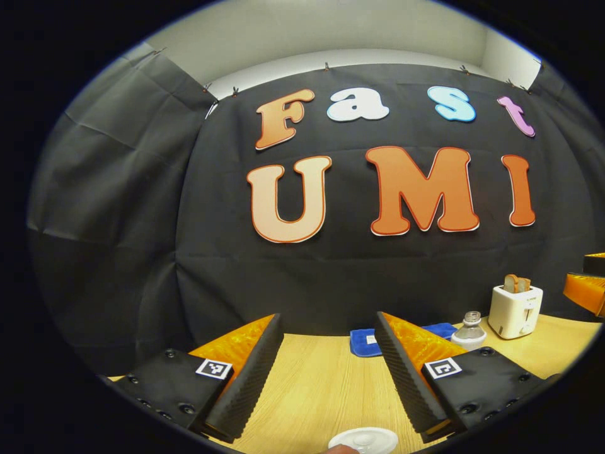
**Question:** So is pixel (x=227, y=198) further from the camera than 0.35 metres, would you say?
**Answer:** Yes

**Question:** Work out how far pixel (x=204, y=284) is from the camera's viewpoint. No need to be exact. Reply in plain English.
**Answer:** Approximately 0.72 metres.

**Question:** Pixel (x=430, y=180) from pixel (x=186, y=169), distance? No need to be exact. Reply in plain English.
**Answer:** That's roughly 0.96 metres.

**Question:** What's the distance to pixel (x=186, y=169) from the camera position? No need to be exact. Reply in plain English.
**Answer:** The depth is 0.77 metres.

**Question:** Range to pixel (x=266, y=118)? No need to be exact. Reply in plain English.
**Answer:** Maybe 0.75 metres.

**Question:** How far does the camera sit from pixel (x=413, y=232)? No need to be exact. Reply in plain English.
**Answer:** That's 0.54 metres.

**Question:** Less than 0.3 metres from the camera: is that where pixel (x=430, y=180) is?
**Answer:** No

